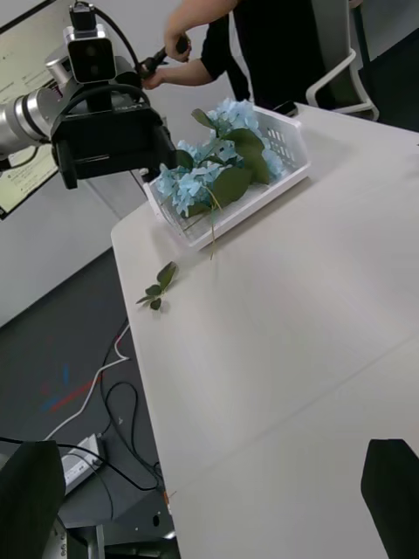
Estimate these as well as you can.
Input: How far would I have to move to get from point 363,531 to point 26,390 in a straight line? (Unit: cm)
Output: Around 219.3 cm.
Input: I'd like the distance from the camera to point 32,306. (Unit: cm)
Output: Around 280.1 cm.
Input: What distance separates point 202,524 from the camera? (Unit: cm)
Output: Around 42.6 cm.
